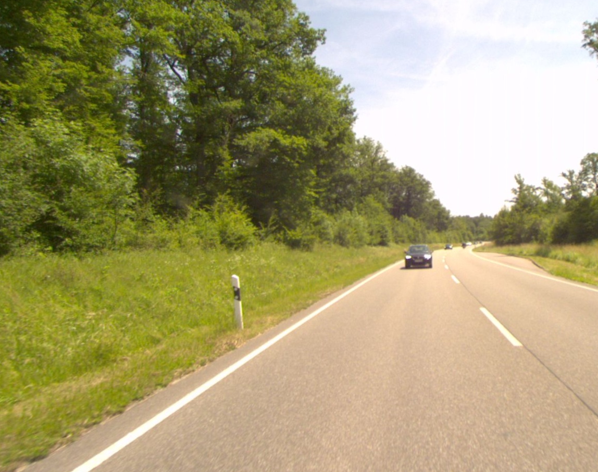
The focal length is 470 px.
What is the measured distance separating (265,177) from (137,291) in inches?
1009

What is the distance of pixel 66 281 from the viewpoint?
12.7 meters

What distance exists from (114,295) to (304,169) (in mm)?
25747

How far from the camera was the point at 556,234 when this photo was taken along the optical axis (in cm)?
5285

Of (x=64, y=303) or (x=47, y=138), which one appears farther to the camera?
(x=47, y=138)

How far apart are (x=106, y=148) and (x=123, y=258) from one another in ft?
16.1

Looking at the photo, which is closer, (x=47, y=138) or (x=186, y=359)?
(x=186, y=359)

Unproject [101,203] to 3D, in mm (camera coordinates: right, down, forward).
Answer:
(-6268, -1092, 18426)

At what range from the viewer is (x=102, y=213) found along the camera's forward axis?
1889 cm

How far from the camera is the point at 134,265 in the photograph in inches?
675

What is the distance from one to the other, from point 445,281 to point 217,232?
40.3 ft

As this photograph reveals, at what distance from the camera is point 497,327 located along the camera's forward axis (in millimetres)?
8290

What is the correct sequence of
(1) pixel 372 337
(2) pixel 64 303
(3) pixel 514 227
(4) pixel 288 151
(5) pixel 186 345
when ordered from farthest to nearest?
(3) pixel 514 227
(4) pixel 288 151
(2) pixel 64 303
(5) pixel 186 345
(1) pixel 372 337

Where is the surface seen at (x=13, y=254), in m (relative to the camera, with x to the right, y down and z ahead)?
(-6.77, 0.50, 14.11)

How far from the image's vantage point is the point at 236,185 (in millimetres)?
36247

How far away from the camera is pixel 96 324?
35.6ft

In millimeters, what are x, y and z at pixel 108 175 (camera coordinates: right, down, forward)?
(-5875, -1991, 17879)

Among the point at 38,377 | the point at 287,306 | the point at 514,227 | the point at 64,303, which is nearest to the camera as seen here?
the point at 38,377

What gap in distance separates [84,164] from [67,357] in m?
9.67

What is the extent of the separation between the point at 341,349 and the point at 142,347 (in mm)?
3581

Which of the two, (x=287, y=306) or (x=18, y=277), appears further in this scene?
(x=287, y=306)

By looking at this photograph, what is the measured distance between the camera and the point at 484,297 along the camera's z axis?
1303 centimetres

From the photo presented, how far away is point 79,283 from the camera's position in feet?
41.9
